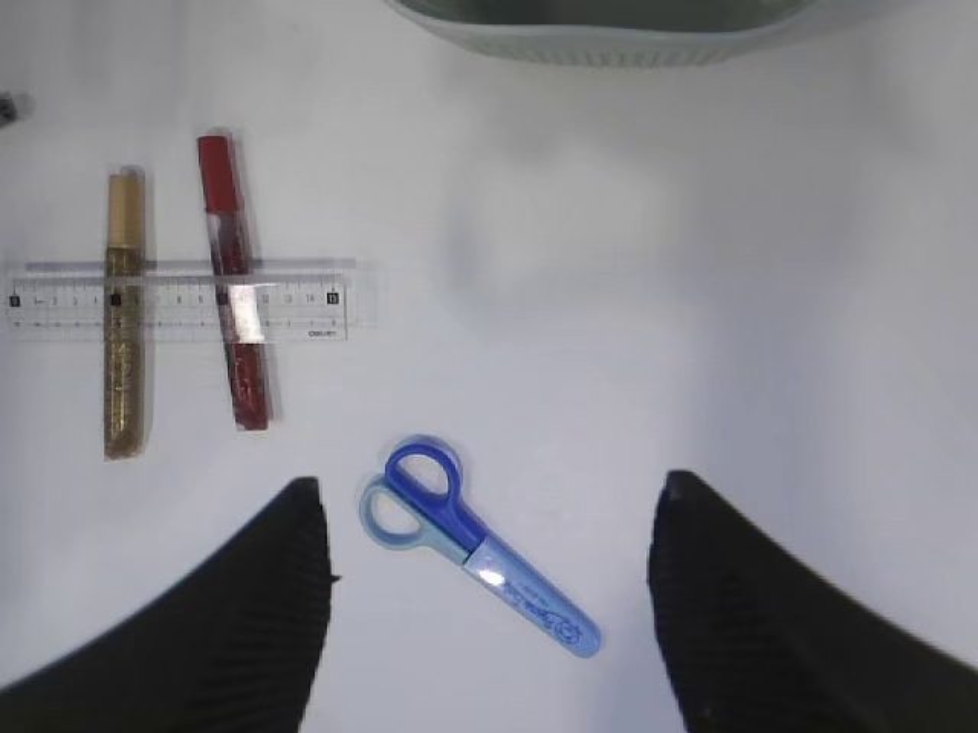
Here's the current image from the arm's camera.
In the end effector's frame, what displacement reaches the blue scissors near <476, 547>? Tell me briefly.
0.1 cm to the left, 14.8 cm down and 16.3 cm forward in the hand's frame.

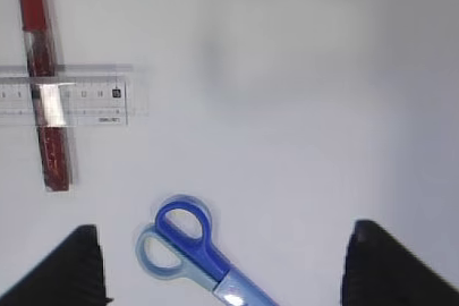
In the end effector's frame, what displacement reaches the blue scissors near <221, 272>? Tell me briefly.
0.3 cm to the right, 14.5 cm down and 16.4 cm forward in the hand's frame.

